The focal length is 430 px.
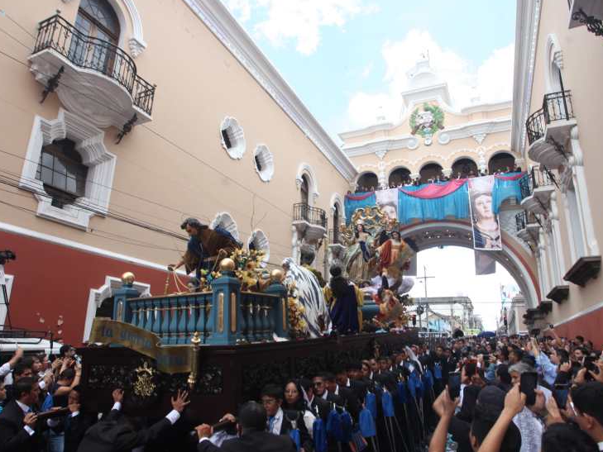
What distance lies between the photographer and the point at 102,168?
9657 millimetres

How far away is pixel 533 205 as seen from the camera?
557 inches

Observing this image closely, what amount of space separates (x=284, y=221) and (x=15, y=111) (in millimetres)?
11011

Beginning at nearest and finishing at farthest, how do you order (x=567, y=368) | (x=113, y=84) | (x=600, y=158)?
1. (x=567, y=368)
2. (x=600, y=158)
3. (x=113, y=84)

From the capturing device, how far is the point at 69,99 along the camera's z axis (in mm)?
8769

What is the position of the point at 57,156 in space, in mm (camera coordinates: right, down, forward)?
(-5105, -1450, 9065)

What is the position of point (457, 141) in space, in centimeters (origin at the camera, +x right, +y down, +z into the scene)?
(851, -460, 2323)

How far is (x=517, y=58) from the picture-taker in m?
15.5

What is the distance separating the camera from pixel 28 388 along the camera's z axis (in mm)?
3273

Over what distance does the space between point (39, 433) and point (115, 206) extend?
6.67 m

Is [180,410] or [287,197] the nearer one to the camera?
[180,410]

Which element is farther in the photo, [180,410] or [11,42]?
[11,42]

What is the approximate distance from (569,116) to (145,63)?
10.2 metres

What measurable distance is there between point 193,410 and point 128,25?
10.3 metres

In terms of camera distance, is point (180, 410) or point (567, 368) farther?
point (567, 368)

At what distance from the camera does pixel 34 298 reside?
7686 millimetres

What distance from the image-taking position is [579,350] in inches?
217

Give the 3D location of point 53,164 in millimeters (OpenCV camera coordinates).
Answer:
(-5123, -1277, 8944)

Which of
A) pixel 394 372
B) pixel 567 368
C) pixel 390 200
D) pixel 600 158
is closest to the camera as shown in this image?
pixel 567 368

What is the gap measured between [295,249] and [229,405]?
15299mm

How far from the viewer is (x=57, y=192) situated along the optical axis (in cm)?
883

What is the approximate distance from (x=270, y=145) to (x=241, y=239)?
4.42 meters

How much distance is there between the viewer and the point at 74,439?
383cm
